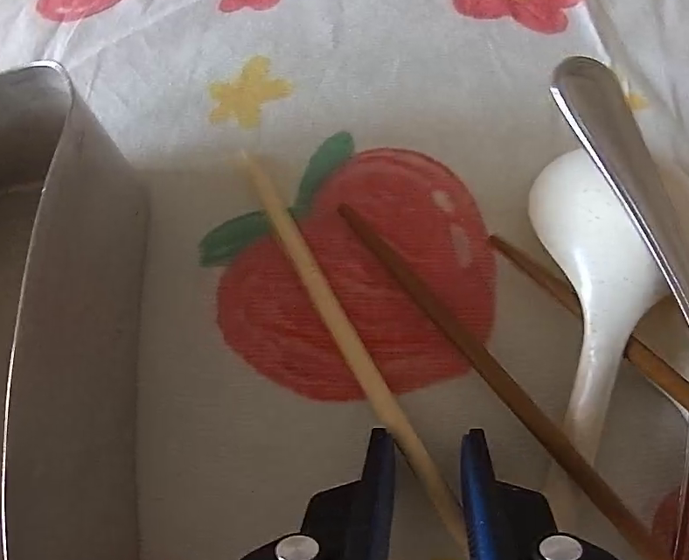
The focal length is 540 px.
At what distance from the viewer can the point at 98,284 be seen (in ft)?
0.414

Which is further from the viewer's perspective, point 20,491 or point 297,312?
point 297,312

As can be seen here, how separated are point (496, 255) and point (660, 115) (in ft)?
0.286

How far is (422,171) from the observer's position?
6.26 inches

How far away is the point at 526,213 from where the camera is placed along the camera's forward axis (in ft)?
0.491

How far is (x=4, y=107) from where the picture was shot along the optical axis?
136 millimetres

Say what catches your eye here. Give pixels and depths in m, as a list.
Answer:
- metal fork (664, 255): 0.110 m
- pale chopstick (324, 313): 0.145 m
- white spoon (595, 261): 0.118 m
- deep metal tray (79, 261): 0.117 m

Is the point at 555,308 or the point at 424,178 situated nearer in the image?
the point at 555,308

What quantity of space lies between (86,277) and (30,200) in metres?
0.078

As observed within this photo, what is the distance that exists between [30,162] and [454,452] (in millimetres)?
164

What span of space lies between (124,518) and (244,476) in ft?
0.114

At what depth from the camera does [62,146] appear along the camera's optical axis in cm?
11.0

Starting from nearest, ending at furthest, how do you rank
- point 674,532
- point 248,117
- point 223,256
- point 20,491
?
point 20,491 < point 674,532 < point 223,256 < point 248,117

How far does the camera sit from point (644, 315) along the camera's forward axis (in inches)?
4.89

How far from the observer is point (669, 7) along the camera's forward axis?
0.604 feet

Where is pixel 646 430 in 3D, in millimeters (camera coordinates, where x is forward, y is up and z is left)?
(121, -39, -78)

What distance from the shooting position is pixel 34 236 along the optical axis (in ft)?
0.331

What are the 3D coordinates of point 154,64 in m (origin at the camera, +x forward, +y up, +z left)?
(0.194, 0.085, 0.078)
